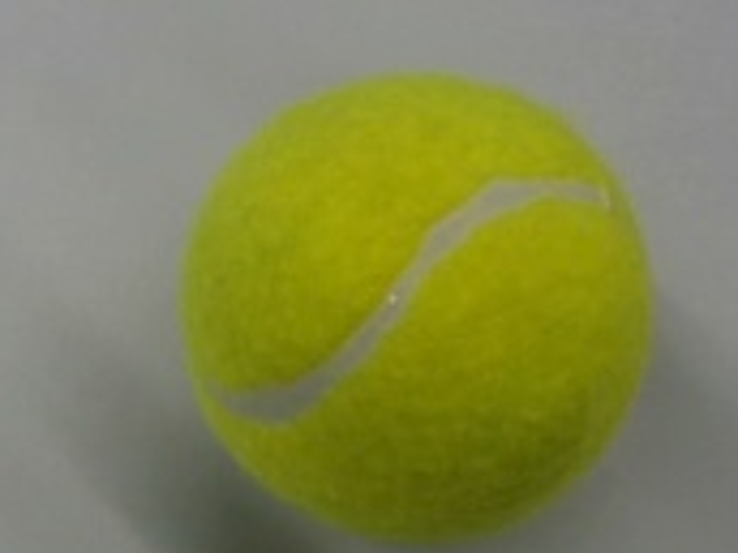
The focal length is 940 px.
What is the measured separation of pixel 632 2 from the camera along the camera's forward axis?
21.0 centimetres

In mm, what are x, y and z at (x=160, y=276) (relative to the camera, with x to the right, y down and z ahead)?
(-39, 0, 172)

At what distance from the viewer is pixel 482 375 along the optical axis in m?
0.108

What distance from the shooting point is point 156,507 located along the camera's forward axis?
15.5 centimetres

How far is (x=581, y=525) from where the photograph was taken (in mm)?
164

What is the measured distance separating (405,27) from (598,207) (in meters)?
0.095

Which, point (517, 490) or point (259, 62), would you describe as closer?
point (517, 490)

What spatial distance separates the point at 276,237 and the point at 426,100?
2.6cm

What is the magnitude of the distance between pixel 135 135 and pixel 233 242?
0.248 ft

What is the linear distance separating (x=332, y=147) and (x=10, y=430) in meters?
0.083

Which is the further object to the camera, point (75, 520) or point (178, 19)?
point (178, 19)

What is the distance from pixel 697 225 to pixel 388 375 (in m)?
0.104

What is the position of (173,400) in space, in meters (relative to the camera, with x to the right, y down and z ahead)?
(-0.035, 0.022, 0.163)

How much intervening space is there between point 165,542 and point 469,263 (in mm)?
79

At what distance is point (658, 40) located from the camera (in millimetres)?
207

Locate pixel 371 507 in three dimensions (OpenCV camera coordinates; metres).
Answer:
(0.000, 0.029, 0.117)

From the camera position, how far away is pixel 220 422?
0.416ft

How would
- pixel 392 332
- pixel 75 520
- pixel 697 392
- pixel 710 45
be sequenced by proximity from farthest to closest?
1. pixel 710 45
2. pixel 697 392
3. pixel 75 520
4. pixel 392 332

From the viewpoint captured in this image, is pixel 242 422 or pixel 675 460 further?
pixel 675 460

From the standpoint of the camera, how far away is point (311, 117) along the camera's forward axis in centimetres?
12.2

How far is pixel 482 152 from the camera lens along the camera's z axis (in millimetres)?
114

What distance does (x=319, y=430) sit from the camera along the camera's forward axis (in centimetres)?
11.2

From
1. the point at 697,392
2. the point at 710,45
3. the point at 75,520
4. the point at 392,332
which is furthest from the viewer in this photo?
the point at 710,45
